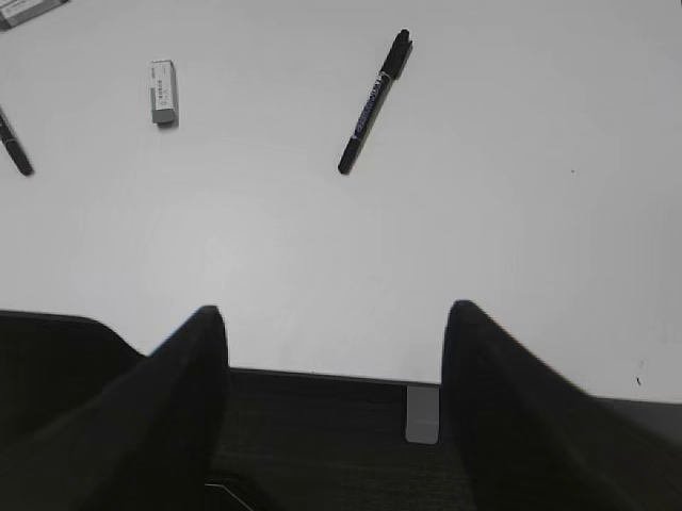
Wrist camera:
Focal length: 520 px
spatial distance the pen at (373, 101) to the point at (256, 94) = 9.0 cm
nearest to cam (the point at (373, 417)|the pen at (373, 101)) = the pen at (373, 101)
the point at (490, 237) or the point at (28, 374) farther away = the point at (28, 374)
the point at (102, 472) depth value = 6.2 cm
